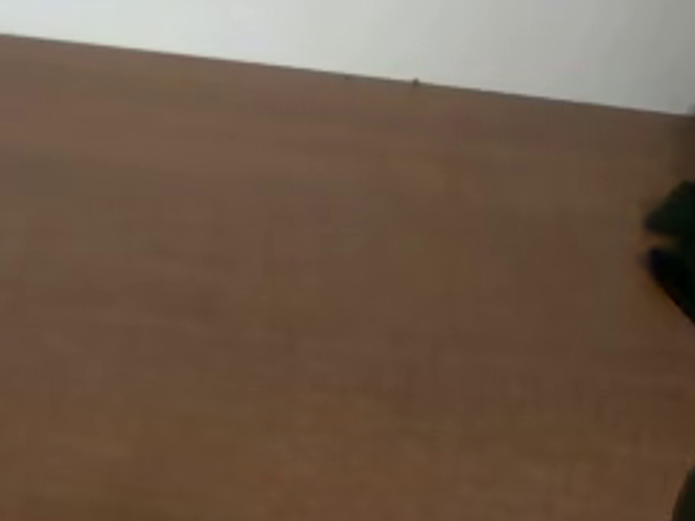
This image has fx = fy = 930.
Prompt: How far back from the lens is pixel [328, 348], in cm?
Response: 38.8 centimeters.

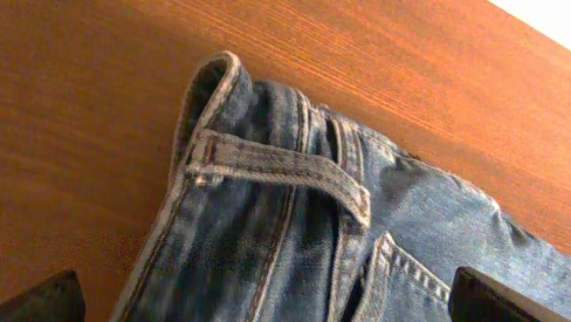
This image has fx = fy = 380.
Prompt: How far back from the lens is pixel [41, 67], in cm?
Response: 16.2 centimeters.

